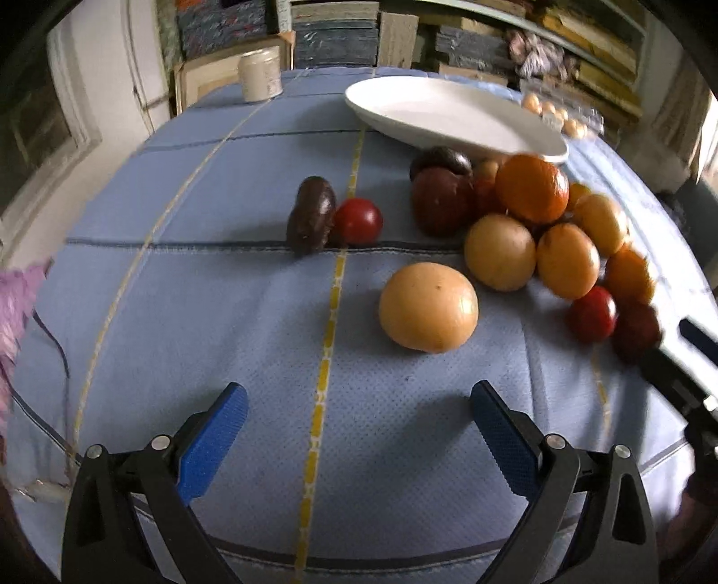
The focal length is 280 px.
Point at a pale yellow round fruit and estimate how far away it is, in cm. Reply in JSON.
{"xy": [429, 307], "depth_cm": 10.6}
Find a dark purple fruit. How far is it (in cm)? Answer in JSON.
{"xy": [312, 214], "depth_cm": 12.7}
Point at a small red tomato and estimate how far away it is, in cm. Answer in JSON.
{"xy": [358, 221], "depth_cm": 14.3}
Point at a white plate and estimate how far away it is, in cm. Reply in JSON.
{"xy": [453, 117], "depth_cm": 26.6}
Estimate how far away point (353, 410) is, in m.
0.110
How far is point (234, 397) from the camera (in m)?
0.097
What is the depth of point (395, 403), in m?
0.112
